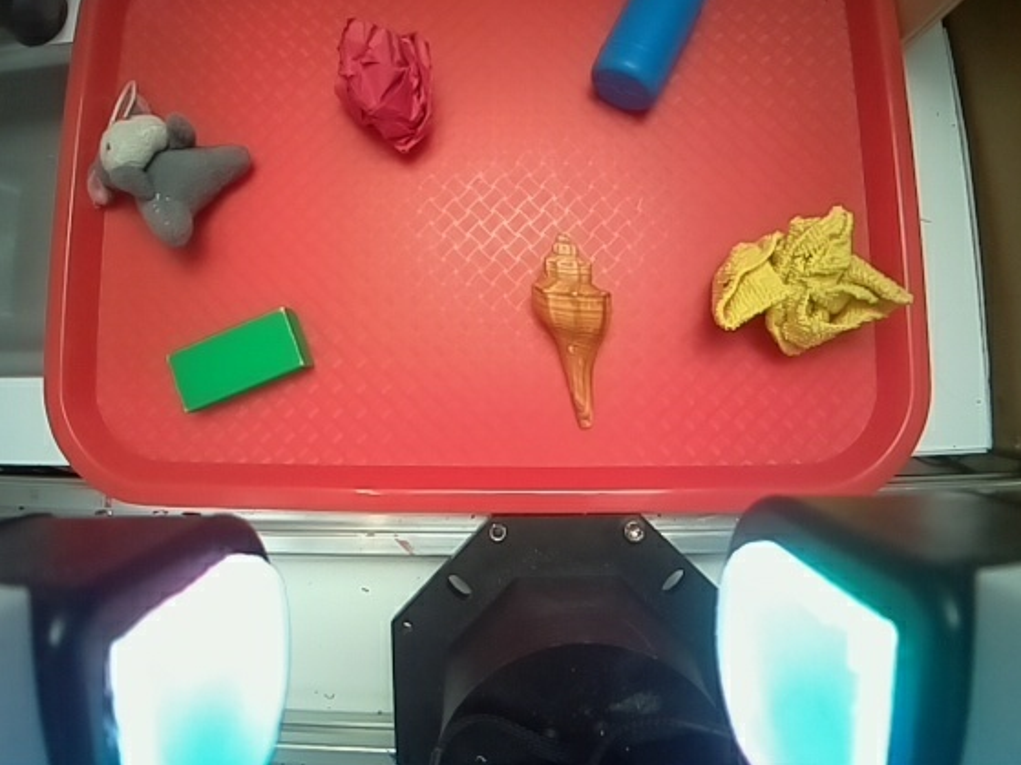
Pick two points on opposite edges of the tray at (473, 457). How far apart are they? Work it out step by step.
True span ≈ 40.1 cm
Edges: (59, 201), (915, 201)
Span in pixels = 915 - 59 = 856 px
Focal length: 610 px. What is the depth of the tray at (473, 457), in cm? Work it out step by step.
Distance from the camera = focal length · true span / span in pixels = 610 · 40.1 / 856 = 28.6 cm
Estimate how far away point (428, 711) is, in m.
0.252
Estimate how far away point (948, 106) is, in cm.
28.2
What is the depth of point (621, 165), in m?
0.279
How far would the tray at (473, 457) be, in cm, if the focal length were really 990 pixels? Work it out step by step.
Distance from the camera = focal length · true span / span in pixels = 990 · 40.1 / 856 = 46.4 cm
